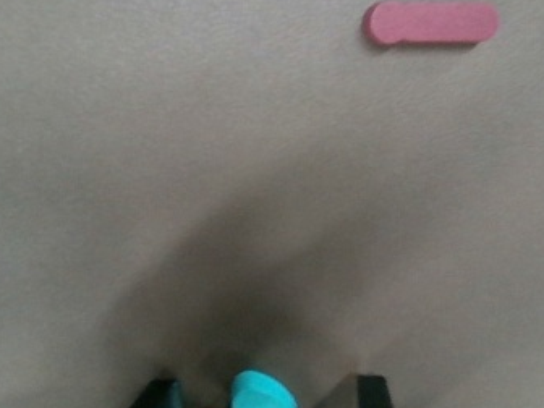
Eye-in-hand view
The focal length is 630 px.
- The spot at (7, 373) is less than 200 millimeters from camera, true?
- yes
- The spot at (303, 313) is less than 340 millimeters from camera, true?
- yes
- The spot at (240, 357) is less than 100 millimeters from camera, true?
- no
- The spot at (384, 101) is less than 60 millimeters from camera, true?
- no
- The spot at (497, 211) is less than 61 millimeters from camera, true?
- no
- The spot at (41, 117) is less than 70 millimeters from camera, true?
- no
